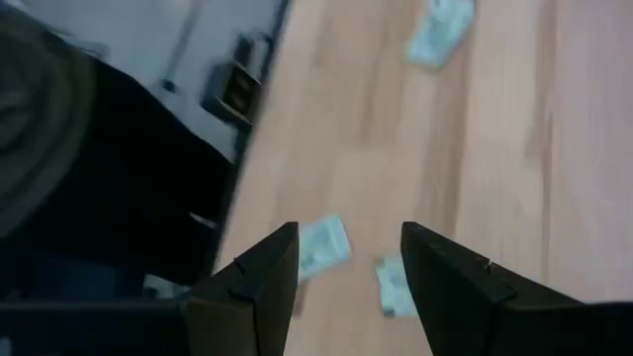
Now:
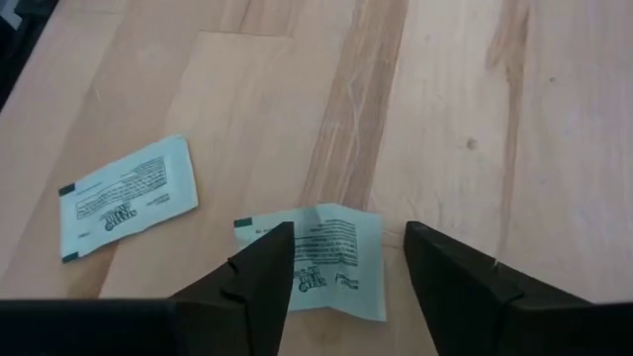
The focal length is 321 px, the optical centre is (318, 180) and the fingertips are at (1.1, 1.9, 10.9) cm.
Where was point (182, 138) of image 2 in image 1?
[337, 216]
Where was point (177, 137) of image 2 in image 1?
[334, 215]
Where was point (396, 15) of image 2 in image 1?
[460, 127]
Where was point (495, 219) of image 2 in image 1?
[537, 249]
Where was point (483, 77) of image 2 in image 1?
[523, 162]
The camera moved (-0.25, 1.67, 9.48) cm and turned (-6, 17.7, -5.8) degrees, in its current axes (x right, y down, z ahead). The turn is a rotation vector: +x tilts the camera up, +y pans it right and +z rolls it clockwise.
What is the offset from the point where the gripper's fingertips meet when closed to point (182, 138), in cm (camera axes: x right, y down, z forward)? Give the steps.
Match in image 1: (337, 216)
Lens distortion: small
Corrected for the turn = (337, 216) rotated by (6, -17.7, 5.8) degrees = (234, 179)
Parallax in x = 234 − 182 = 52 px
Pixels from centre = 234 − 318 = -84 px
Depth = (focal length × move right − pixels from centre × move ahead) ÷ parallax = (321 × (-0.25) − (-84) × 9.48) ÷ 52 = (-80.25 − (-796.32)) ÷ 52 = 716.07 ÷ 52 = 13.8 cm
Right of the camera = (x − centre x) × depth ÷ focal length = (182 − 318) × 13.8 ÷ 321 = -5.8 cm
Down from the camera = (y − centre y) × depth ÷ focal length = (138 − 180) × 13.8 ÷ 321 = -1.8 cm
From the fingertips = (right, down, depth) − fingertips = (-5.8, -1.8, 13.8) − (1.1, 1.9, 10.9) = (-6.9, -3.7, 2.9) cm
Between the fingers? no
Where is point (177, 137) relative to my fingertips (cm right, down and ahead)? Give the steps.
Match in image 1: (334, 215)
Lens distortion: small
Corrected for the turn = (334, 215) rotated by (6, -17.7, 5.8) degrees = (231, 178)
Parallax in x = 231 − 177 = 54 px
Pixels from centre = 231 − 318 = -87 px
Depth = (focal length × move right − pixels from centre × move ahead) ÷ parallax = (321 × (-0.25) − (-87) × 9.48) ÷ 54 = (-80.25 − (-824.76)) ÷ 54 = 744.51 ÷ 54 = 13.8 cm
Right of the camera = (x − centre x) × depth ÷ focal length = (177 − 318) × 13.8 ÷ 321 = -6.1 cm
Down from the camera = (y − centre y) × depth ÷ focal length = (137 − 180) × 13.8 ÷ 321 = -1.8 cm
From the fingertips = (right, down, depth) − fingertips = (-6.1, -1.8, 13.8) − (1.1, 1.9, 10.9) = (-7.2, -3.7, 2.9) cm
Between the fingers? no
